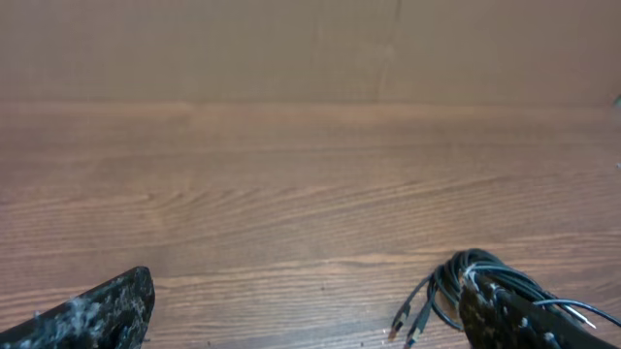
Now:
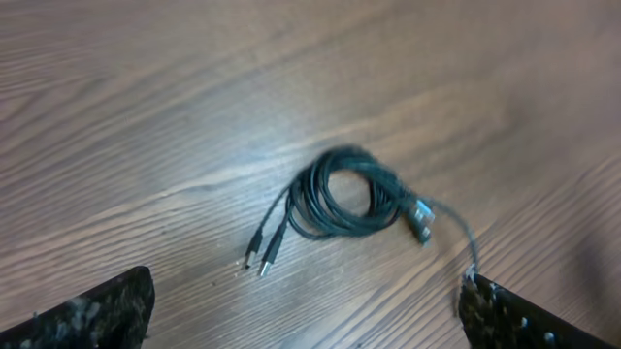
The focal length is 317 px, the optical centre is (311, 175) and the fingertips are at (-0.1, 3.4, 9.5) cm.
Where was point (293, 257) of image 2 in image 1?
[439, 341]
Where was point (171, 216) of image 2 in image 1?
[329, 278]
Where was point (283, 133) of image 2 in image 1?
[421, 239]
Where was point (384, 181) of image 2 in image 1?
[515, 282]
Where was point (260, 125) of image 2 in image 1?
[402, 231]
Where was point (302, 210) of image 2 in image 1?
[443, 300]
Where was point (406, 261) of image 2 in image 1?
out of view
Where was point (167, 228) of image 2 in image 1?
[325, 286]
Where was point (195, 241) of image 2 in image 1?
[347, 302]
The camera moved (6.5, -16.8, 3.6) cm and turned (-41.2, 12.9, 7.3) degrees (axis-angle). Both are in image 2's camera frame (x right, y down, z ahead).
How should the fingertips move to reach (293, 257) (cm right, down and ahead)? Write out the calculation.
Same point in image 1: (439, 341)
Lens distortion: small
With the camera's turn undone = (439, 341) rotated by (41.2, -12.9, -7.3) degrees = (356, 85)
Shift in y = 85 - 257 = -172 px
Pixels from centre = 85 - 175 = -90 px
Depth = (focal length * move down - pixels from centre * move ahead) / shift = (317 * (-16.8) - (-90) * 3.6) / (-172) = (-5325.6 - (-324)) / (-172) = -5001.6 / (-172) = 29.1 cm
Right of the camera = (x - centre x) * depth / focal length = (293 - 311) * 29.1 / 317 = -1.7 cm
Down from the camera = (y - centre y) * depth / focal length = (257 - 175) * 29.1 / 317 = 7.5 cm
From the fingertips = (right, down, depth) - fingertips = (-1.7, 7.5, 29.1) - (-0.1, 3.4, 9.5) = (-1.6, 4.1, 19.6) cm
Between the fingers? no
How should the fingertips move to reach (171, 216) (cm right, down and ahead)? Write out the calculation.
Same point in image 1: (329, 278)
Lens distortion: small
With the camera's turn undone = (329, 278) rotated by (41.2, -12.9, -7.3) degrees = (251, 40)
Shift in y = 40 - 216 = -176 px
Pixels from centre = 40 - 175 = -135 px
Depth = (focal length * move down - pixels from centre * move ahead) / shift = (317 * (-16.8) - (-135) * 3.6) / (-176) = (-5325.6 - (-486)) / (-176) = -4839.6 / (-176) = 27.5 cm
Right of the camera: about -12.3 cm
Down from the camera: about 3.6 cm
From the fingertips = (right, down, depth) - fingertips = (-12.3, 3.6, 27.5) - (-0.1, 3.4, 9.5) = (-12.2, 0.2, 18.0) cm
Between the fingers? no
